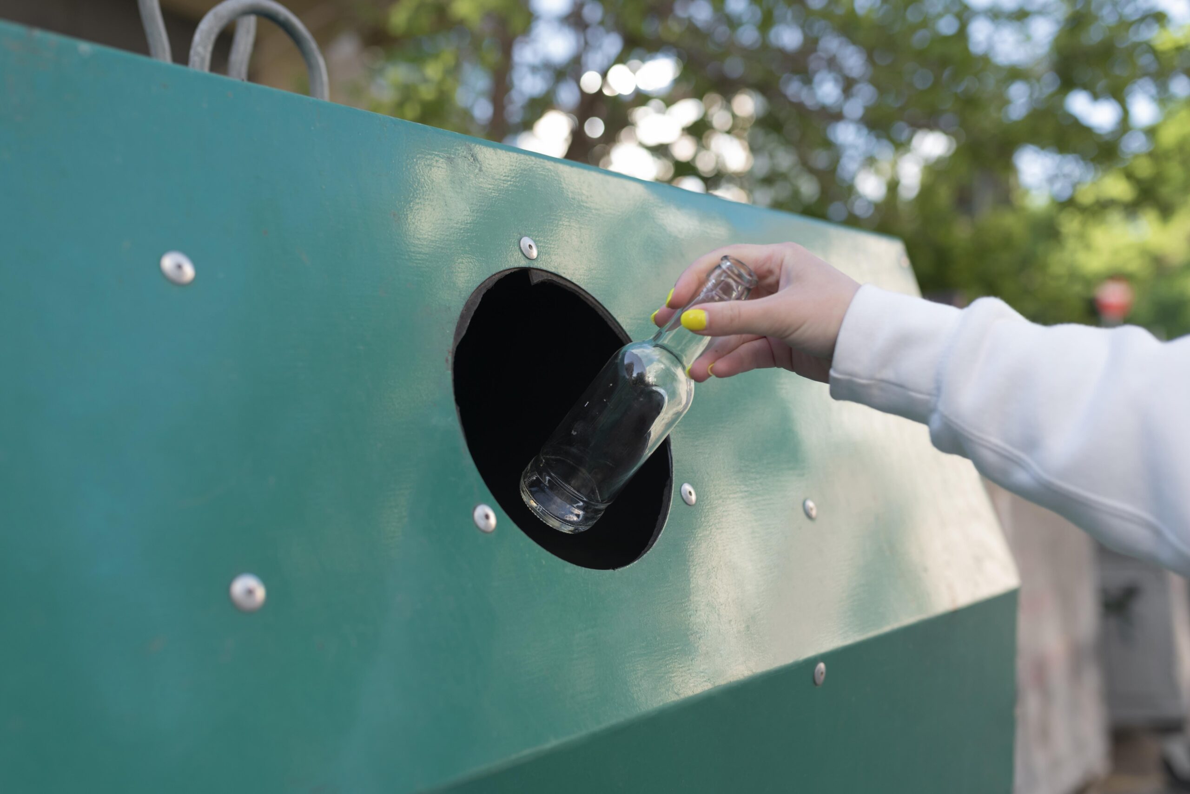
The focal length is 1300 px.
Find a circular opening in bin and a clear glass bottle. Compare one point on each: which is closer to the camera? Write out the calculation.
Circular opening in bin: at (531, 398), depth ≈ 82.2 cm
Clear glass bottle: at (623, 416), depth ≈ 70.6 cm
Depths: 70.6 < 82.2
Closer to the camera: clear glass bottle
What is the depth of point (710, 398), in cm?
76.1
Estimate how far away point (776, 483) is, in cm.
76.6
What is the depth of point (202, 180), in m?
0.56
